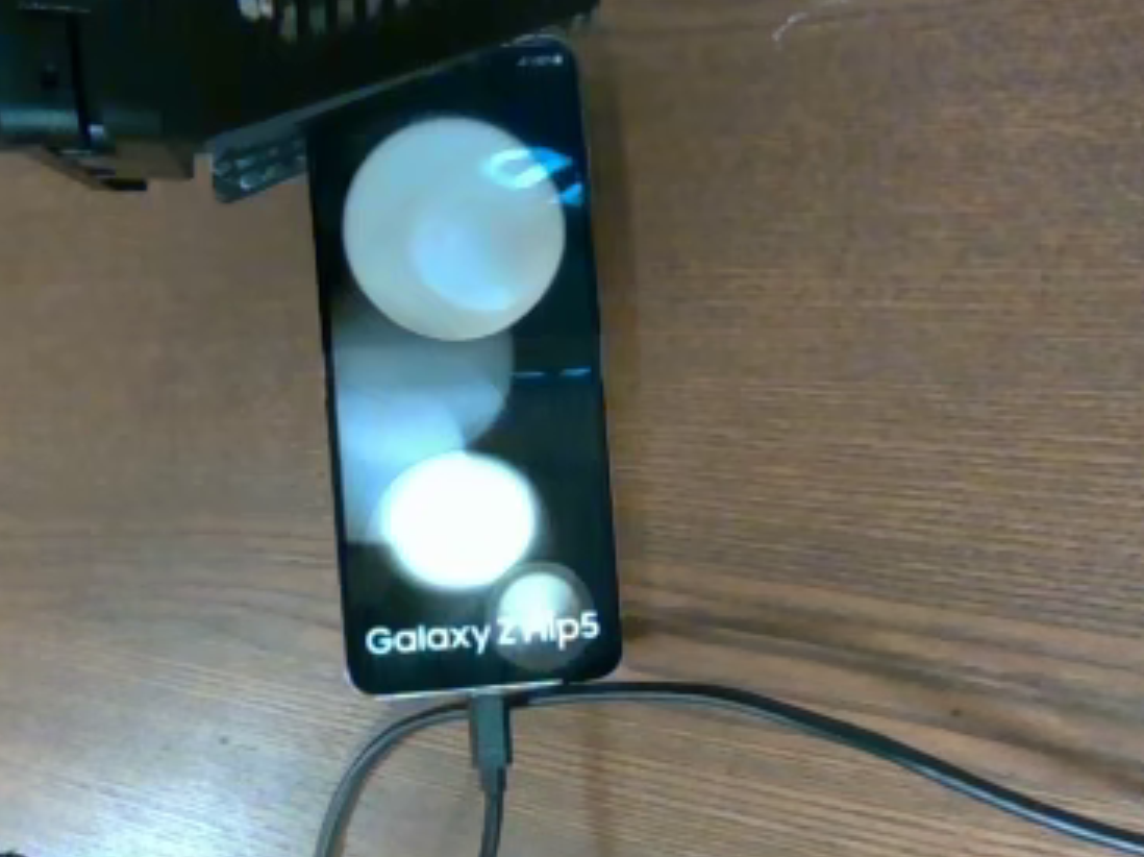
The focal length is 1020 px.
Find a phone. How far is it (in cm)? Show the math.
Pixel: (461, 317)
Opposite edges: (330, 377), (601, 357)
Span in pixels = √((601 − 330)² + (377 − 357)²) = 272 px
Physical span ≈ 7.2 cm
Distance = focal length × physical span / span in pixels = 1020 × 7.2 / 272 = 27.0 cm
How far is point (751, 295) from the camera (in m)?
0.247
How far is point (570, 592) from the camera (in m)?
0.258
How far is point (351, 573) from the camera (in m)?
0.268
